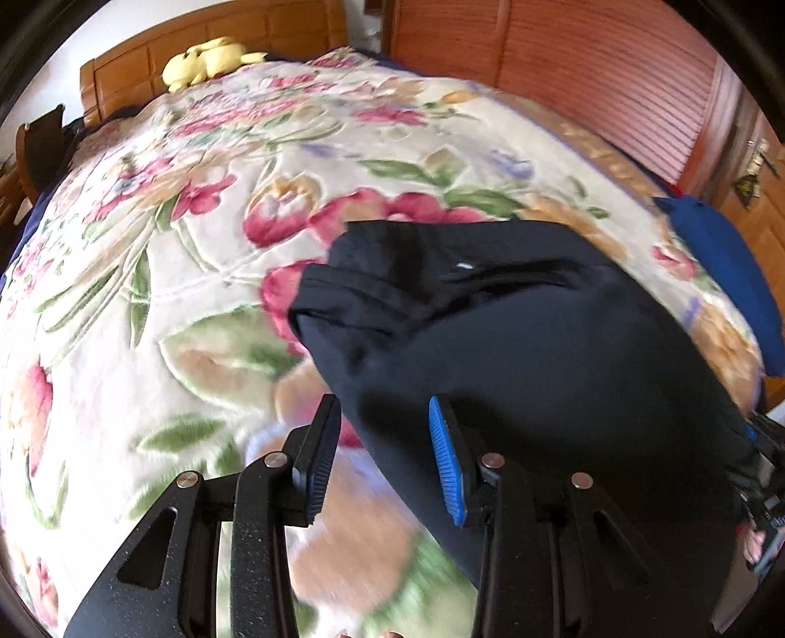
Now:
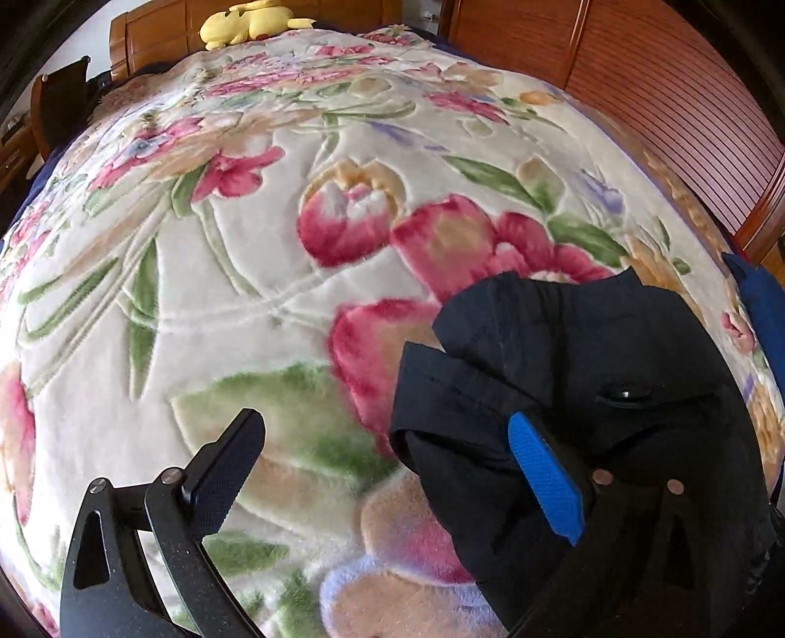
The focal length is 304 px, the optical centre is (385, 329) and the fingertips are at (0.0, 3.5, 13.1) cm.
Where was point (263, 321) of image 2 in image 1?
[219, 284]
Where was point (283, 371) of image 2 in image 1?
[231, 311]
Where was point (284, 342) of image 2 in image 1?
[233, 294]
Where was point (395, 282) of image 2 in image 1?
[307, 250]
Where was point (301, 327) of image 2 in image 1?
[243, 284]
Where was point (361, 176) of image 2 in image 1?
[290, 186]
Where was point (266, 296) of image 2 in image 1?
[222, 270]
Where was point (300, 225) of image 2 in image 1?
[245, 225]
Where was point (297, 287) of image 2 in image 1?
[242, 262]
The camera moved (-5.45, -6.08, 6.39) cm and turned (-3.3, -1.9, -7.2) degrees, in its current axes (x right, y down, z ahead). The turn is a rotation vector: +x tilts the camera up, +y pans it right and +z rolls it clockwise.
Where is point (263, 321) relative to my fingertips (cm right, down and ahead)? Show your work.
Match in image 1: (219, 284)
Lens distortion: too large to triangulate
Estimated depth ≈ 15.9 cm
Right of the camera ≈ -6.8 cm
Down from the camera ≈ -0.4 cm
Offset = (right, down, depth) - fingertips = (-6.8, -0.4, 15.9) - (0.0, 3.5, 13.1) = (-6.8, -3.9, 2.8) cm
Is that point where the fingertips would close? no
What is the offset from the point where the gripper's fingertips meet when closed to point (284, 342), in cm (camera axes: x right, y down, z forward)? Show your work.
Match in image 1: (233, 294)
Lens distortion: too large to triangulate
Estimated depth ≈ 15.4 cm
Right of the camera ≈ -5.3 cm
Down from the camera ≈ 0.7 cm
Offset = (right, down, depth) - fingertips = (-5.3, 0.7, 15.4) - (0.0, 3.5, 13.1) = (-5.3, -2.8, 2.3) cm
Is that point where the fingertips would close? no
